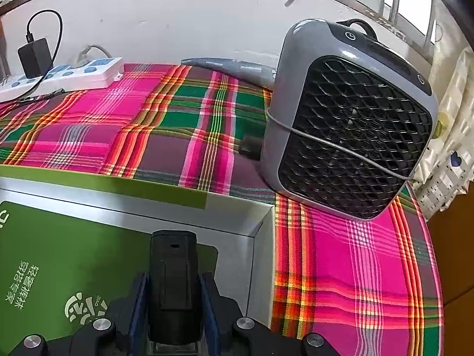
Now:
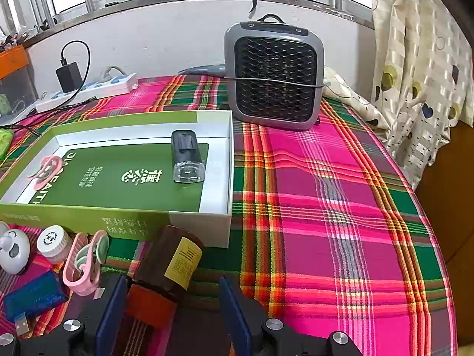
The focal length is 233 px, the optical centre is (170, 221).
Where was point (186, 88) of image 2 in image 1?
[189, 92]
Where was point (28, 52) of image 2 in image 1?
[1, 20]
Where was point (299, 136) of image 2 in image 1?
[350, 231]
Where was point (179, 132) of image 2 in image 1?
[167, 239]
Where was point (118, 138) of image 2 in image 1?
[68, 200]
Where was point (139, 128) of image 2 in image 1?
[98, 196]
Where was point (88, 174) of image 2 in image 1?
[19, 278]
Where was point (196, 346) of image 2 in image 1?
out of view
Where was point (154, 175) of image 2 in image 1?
hidden
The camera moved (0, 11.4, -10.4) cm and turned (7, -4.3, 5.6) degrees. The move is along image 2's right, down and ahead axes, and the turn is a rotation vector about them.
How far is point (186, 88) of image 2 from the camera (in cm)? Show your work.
Same point in image 1: (189, 92)
Lens distortion: too large to triangulate
Depth ≈ 38.4 cm
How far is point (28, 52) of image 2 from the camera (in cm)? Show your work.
Same point in image 1: (1, 20)
Lens distortion: too large to triangulate
Depth ≈ 48.7 cm
